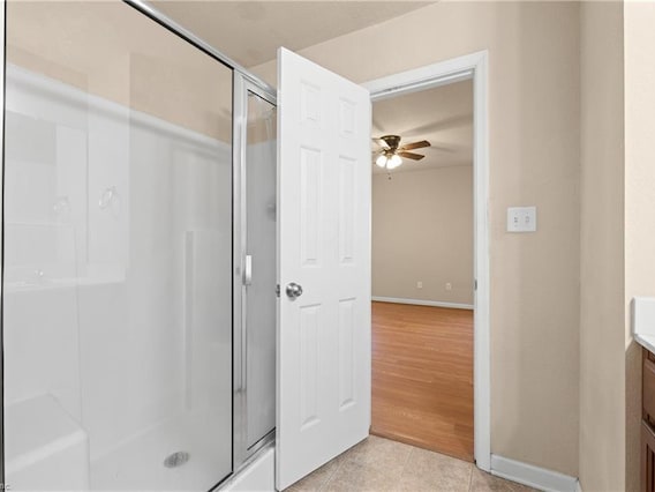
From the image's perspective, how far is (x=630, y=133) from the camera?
2.87ft

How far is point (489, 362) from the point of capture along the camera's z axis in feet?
5.40

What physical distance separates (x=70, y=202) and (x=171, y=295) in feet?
1.73

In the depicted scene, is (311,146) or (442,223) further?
(442,223)

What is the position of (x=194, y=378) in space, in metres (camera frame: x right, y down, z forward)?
(-0.59, 0.59, 1.49)

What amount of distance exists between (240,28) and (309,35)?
0.42 meters

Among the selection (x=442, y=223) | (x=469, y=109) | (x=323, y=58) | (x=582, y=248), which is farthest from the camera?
(x=442, y=223)

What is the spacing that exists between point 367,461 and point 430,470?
1.06ft

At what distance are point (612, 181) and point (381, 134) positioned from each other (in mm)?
3434

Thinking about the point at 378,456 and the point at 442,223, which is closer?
the point at 378,456

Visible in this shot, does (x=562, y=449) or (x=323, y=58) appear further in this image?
(x=323, y=58)

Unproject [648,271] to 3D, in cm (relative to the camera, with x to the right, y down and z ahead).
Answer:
(86, 7, 86)

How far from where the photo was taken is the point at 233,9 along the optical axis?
1.89m

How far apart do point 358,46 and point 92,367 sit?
7.01 feet

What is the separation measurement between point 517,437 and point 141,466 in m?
1.68

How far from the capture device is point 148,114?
1402 mm

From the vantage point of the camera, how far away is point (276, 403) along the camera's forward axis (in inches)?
63.4

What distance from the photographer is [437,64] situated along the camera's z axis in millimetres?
1798

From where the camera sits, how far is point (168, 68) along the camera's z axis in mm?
1467

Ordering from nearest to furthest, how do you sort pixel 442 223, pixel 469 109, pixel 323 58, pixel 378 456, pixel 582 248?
pixel 582 248
pixel 378 456
pixel 323 58
pixel 469 109
pixel 442 223

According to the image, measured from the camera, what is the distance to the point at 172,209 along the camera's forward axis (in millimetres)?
1425

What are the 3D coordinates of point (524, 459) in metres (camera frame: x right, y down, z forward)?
(0.95, 1.03, 1.57)

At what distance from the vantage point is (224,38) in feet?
7.08
